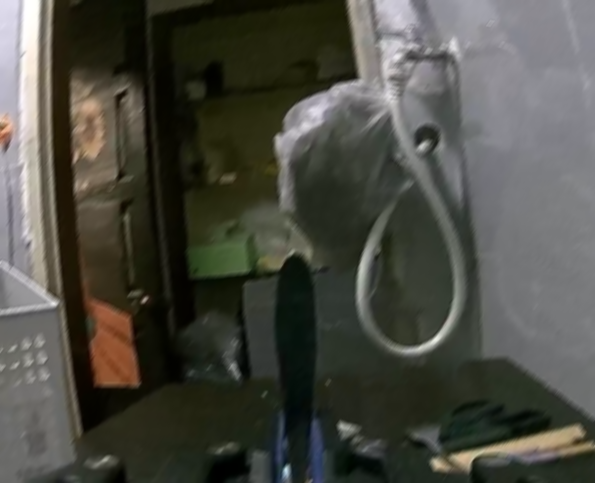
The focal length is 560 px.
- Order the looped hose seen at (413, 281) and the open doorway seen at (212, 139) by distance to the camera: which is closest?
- the looped hose
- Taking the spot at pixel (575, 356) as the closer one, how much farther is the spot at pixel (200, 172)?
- about 189 centimeters
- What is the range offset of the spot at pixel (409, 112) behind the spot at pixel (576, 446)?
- about 55 centimeters
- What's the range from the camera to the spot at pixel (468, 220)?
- about 92 centimeters
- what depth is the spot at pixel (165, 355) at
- about 187 centimeters
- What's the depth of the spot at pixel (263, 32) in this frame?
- about 243 centimeters
